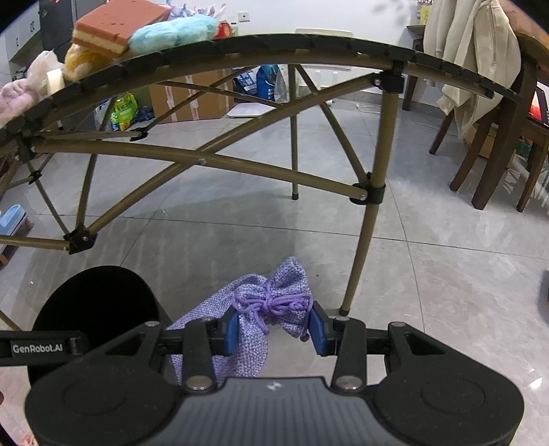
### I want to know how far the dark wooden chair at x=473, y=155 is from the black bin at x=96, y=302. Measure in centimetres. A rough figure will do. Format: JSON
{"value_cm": 119}

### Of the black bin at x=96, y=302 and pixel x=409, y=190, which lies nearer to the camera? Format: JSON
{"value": "black bin at x=96, y=302"}

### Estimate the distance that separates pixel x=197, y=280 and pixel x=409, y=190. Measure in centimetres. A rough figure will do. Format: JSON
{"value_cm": 78}

